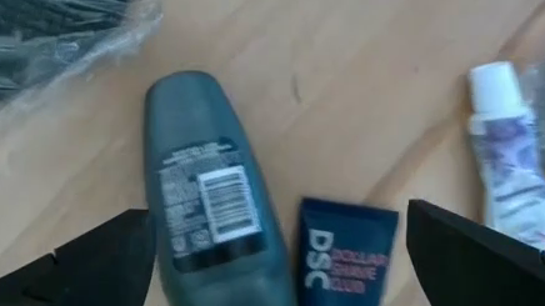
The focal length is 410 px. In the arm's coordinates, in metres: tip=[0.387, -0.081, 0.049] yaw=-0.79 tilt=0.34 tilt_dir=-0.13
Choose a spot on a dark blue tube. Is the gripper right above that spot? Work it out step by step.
Dark blue tube: pixel (346, 282)
Spot straight below the gripper: (252, 191)
Offset right in the image ~ 0.045 m
Offset up in the image ~ -0.046 m
Image right, in the arm's axes = (cos(yaw), sin(yaw)) = (cos(-0.79), sin(-0.79)) = (0.704, -0.710)
Image up, in the arm's axes = (-sin(yaw), cos(yaw)) = (0.710, 0.704)
Move = offset right * image right + offset up * image up = 0.045 * (0.704, -0.710) + (-0.046) * (0.710, 0.704) = (-0.001, -0.064) m
New position = tip + move = (0.387, -0.081) + (-0.001, -0.064) = (0.386, -0.145) m
Distance to move = sqrt((-0.001)**2 + (-0.064)**2) = 0.064 m
Lined up (within 0.02 m)? 0.064 >= 0.02, so no
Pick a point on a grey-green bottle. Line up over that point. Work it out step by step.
Grey-green bottle: pixel (208, 226)
Spot straight below the gripper: (252, 191)
Offset right in the image ~ -0.016 m
Offset up in the image ~ -0.010 m
Image right, in the arm's axes = (cos(yaw), sin(yaw)) = (cos(-0.79), sin(-0.79)) = (0.704, -0.710)
Image up, in the arm's axes = (-sin(yaw), cos(yaw)) = (0.710, 0.704)
Move = offset right * image right + offset up * image up = -0.016 * (0.704, -0.710) + (-0.010) * (0.710, 0.704) = (-0.018, 0.004) m
New position = tip + move = (0.387, -0.081) + (-0.018, 0.004) = (0.369, -0.077) m
Distance to move = sqrt((-0.018)**2 + 0.004**2) = 0.018 m
Lined up before moving (within 0.02 m)? 0.018 < 0.02, so yes
